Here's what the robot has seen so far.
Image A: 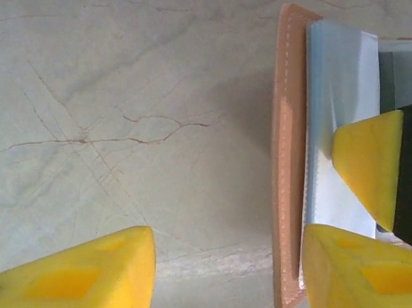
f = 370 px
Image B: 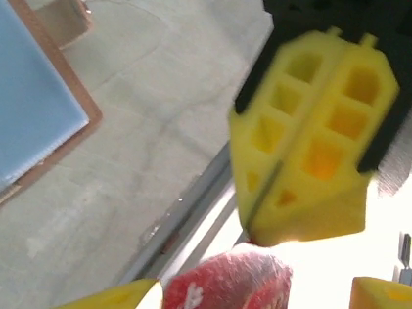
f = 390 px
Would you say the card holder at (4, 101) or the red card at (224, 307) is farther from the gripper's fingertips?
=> card holder
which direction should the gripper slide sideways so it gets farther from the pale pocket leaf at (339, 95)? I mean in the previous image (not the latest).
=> left
